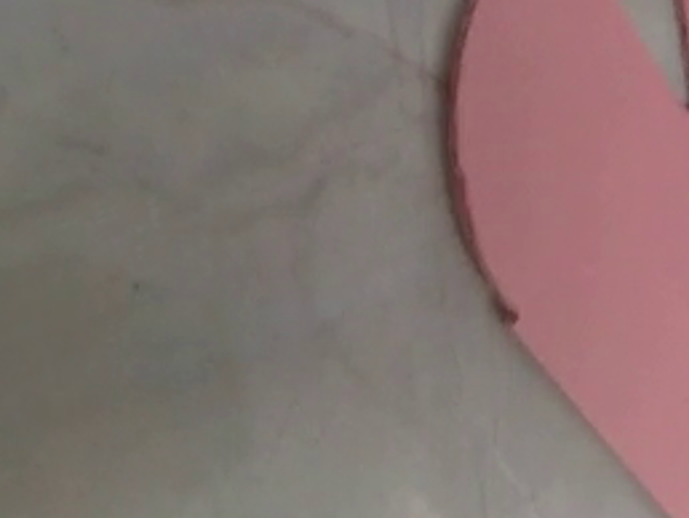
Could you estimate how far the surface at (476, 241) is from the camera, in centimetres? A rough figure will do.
13 centimetres
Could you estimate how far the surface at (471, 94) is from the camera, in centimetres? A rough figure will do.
12 centimetres
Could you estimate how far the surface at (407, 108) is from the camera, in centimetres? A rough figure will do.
12 centimetres
